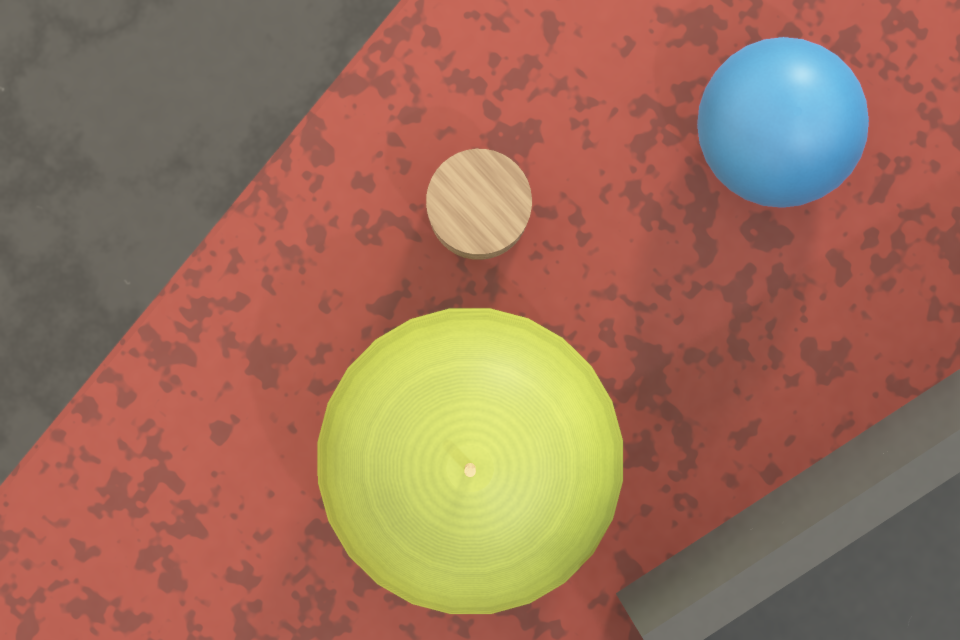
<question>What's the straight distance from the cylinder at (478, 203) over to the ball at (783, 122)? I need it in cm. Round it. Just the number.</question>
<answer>8</answer>
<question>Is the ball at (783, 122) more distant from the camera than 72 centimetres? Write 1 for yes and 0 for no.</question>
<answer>0</answer>
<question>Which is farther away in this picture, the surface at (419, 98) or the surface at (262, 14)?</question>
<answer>surface at (262, 14)</answer>
